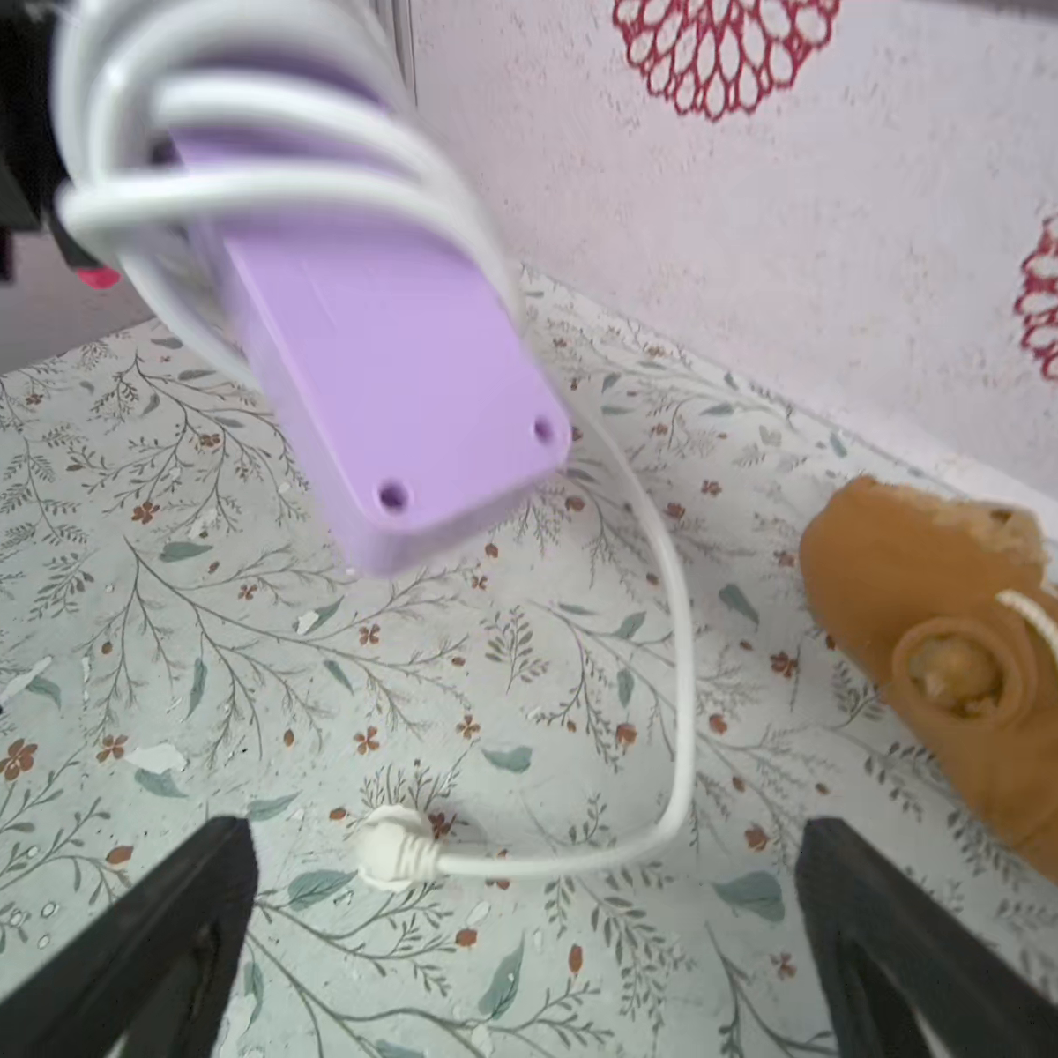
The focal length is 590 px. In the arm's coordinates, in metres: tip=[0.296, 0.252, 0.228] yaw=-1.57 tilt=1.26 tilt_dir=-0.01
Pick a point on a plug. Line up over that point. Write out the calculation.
Plug: pixel (393, 848)
Where the gripper would land: (516, 1044)
Gap right in the picture: about -0.061 m
Gap up in the picture: about 0.067 m
Picture right, in the arm's axes = (cos(yaw), sin(yaw)) = (cos(-1.57), sin(-1.57)) = (0.001, -1.000)
Picture up, in the arm's axes = (-sin(yaw), cos(yaw)) = (1.000, 0.001)
Move = gap right * picture right + gap up * picture up = -0.061 * (0.001, -1.000) + 0.067 * (1.000, 0.001) = (0.067, 0.061) m
Goal = tip + move = (0.296, 0.252) + (0.067, 0.061) = (0.363, 0.313) m
Length of the move = sqrt(0.067^2 + 0.061^2) = 0.091 m
Already lined up (within 0.02 m)? 0.091 >= 0.02, so no
